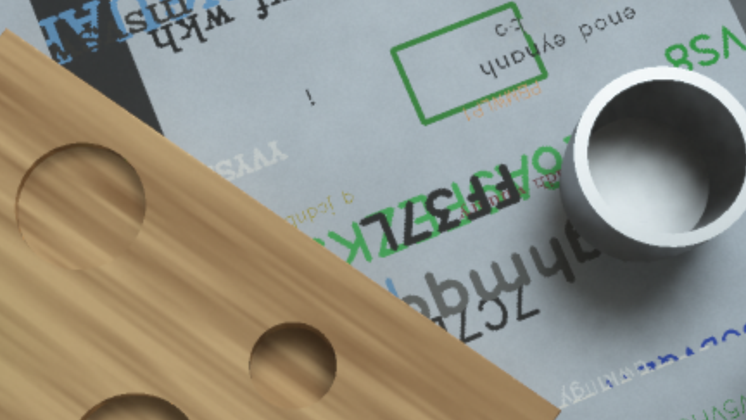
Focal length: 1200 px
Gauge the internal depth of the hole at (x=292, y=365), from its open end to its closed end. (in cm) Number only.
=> 0.9
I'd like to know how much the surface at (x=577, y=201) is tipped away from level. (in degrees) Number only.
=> 88
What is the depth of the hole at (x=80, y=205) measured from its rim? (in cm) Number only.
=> 0.4
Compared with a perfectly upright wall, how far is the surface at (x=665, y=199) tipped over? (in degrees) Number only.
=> 90
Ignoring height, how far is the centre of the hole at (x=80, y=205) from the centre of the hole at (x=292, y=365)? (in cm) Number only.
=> 7.2
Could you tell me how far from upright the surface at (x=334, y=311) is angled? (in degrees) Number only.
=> 90
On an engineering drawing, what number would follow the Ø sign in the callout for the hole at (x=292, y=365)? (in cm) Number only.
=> 2.3
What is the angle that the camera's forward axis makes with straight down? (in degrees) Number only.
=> 15
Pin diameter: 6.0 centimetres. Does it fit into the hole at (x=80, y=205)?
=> No.
